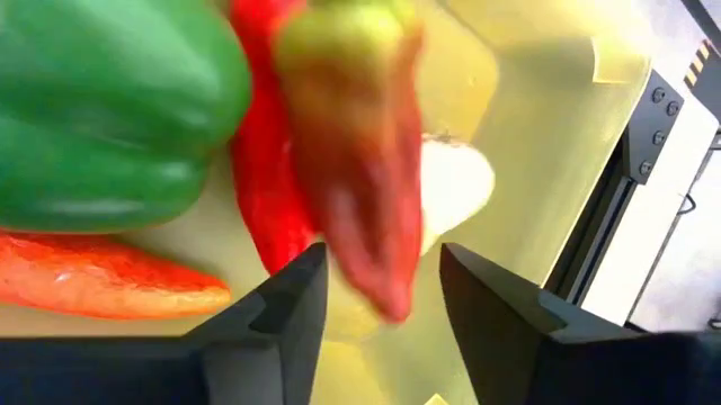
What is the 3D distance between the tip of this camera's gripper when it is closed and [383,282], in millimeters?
21

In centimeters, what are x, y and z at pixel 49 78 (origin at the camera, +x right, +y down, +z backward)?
(-5.7, -2.3, -6.7)

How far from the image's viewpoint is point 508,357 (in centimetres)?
6.9

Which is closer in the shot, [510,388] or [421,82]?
[510,388]

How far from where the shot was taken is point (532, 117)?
178 millimetres

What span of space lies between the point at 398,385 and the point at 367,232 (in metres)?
0.093

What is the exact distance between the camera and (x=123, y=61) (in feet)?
0.229

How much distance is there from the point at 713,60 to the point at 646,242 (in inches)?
5.56

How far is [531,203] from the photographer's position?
0.164 m

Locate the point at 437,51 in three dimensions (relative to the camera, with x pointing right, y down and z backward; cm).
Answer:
(3.8, -7.1, -17.4)

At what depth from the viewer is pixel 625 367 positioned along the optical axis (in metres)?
0.043

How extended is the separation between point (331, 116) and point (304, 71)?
0.015m

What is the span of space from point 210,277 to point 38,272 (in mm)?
55

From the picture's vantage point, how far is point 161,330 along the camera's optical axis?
0.499ft

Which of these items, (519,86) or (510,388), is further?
(519,86)

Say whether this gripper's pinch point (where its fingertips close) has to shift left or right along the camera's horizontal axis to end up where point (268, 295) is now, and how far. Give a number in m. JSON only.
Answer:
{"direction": "left", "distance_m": 0.028}

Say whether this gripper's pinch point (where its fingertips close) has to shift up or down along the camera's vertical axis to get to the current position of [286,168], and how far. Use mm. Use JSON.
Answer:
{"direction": "up", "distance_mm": 29}

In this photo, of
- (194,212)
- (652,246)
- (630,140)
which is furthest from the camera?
(652,246)

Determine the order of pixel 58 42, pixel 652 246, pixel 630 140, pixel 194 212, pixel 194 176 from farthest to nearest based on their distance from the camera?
pixel 652 246, pixel 630 140, pixel 194 212, pixel 194 176, pixel 58 42

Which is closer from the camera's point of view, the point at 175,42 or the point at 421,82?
the point at 175,42

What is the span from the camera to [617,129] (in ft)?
0.484

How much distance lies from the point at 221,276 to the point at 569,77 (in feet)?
0.588

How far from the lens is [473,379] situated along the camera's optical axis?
3.35 inches

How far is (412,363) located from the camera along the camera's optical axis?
0.578 ft

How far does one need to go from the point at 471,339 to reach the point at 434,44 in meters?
0.138

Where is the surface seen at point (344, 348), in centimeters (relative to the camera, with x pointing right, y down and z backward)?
(-0.7, 7.9, -19.4)

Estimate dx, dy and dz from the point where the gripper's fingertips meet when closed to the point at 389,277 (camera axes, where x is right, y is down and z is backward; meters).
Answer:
(0.000, 0.009, -0.018)
